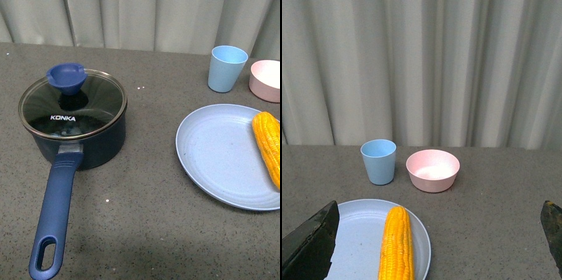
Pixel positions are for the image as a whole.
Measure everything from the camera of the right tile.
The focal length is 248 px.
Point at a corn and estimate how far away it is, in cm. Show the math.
Pixel: (396, 251)
Edge pixels: (380, 251), (413, 251)
Size in pixels = 413 - 380 = 33 px
True size ≈ 4.6 cm
Depth = focal length * true size / size in pixels = 248 * 4.6 / 33 = 34.6 cm
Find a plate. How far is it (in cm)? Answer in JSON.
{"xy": [355, 248], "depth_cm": 40.6}
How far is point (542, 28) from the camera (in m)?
0.575
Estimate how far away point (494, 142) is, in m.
0.707
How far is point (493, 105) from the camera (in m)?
0.659
